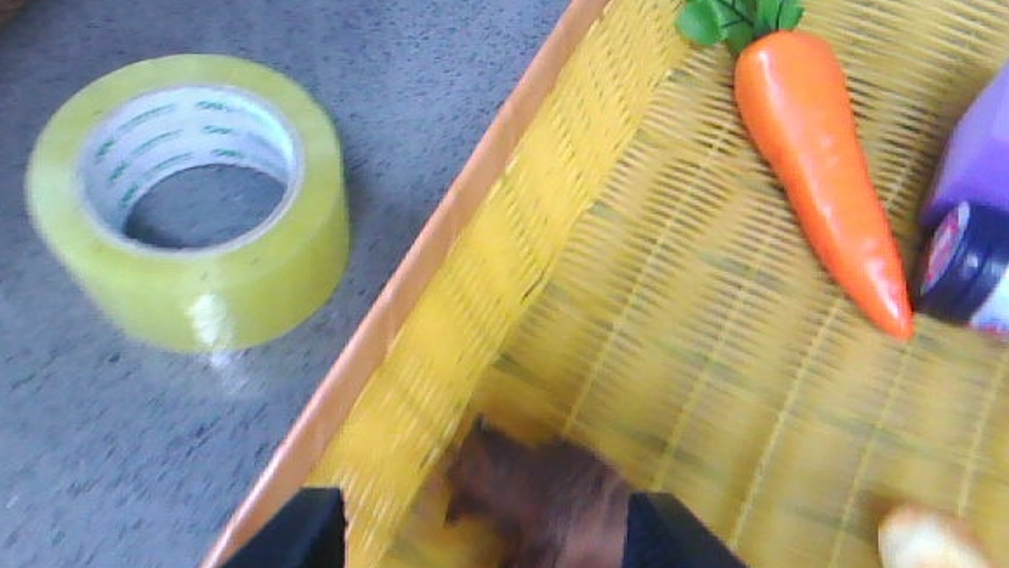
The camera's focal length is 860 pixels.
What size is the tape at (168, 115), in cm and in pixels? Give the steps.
Physical size ≈ 10.7 cm
Opposite edges: (34, 222), (342, 186)
Size in pixels = √((342 - 34)² + (222 - 186)²) = 310 px
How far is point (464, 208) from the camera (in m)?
0.283
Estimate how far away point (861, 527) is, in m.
0.312
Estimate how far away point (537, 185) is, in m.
0.323
